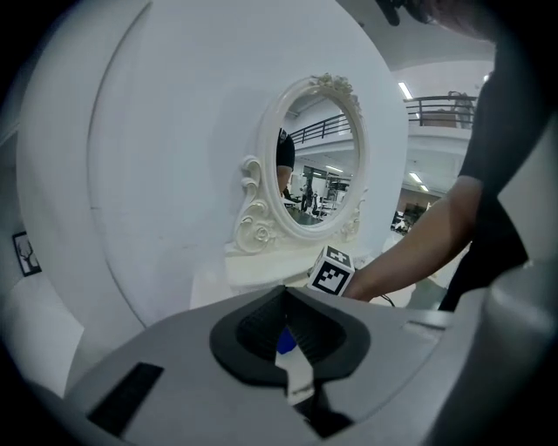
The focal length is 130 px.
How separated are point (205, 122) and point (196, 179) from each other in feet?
0.569

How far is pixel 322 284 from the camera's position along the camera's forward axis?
22.0cm

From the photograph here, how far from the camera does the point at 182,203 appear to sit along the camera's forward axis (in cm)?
34.9

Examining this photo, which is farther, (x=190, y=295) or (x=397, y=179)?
(x=397, y=179)

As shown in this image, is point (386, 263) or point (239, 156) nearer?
point (386, 263)

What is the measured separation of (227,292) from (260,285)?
140mm

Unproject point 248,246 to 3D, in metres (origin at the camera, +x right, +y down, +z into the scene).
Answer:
(-0.116, 0.083, 0.448)

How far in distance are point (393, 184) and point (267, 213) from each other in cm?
105.2

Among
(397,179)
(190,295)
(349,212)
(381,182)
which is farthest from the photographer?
(397,179)

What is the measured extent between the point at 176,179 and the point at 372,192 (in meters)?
0.933

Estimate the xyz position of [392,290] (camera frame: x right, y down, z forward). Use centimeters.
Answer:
(21.2, 13.1, 19.1)

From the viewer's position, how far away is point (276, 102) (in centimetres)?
31.6

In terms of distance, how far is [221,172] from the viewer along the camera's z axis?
0.372 m

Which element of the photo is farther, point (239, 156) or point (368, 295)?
point (239, 156)

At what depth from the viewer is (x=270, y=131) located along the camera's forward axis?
13.48 inches

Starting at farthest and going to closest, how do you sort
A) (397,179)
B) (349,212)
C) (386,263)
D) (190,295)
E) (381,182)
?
(397,179)
(381,182)
(349,212)
(190,295)
(386,263)

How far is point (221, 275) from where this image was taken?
463mm

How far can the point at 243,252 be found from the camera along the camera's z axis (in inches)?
17.64

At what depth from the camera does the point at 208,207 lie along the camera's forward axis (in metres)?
0.389

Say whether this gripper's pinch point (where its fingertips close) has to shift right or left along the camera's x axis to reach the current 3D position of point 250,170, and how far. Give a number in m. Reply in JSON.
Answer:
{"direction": "left", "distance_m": 0.101}

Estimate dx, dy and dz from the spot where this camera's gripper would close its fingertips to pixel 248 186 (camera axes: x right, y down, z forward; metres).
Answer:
(-0.112, -0.163, 0.278)

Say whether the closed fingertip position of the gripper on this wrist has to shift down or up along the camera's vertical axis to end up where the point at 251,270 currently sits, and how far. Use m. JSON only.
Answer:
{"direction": "down", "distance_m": 0.099}

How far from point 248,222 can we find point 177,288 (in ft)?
1.345

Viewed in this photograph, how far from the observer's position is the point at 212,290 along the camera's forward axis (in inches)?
15.27

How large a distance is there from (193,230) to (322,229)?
511 millimetres

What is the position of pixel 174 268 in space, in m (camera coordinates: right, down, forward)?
(-0.393, 0.170, 0.391)

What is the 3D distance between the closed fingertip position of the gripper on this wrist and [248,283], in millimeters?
280
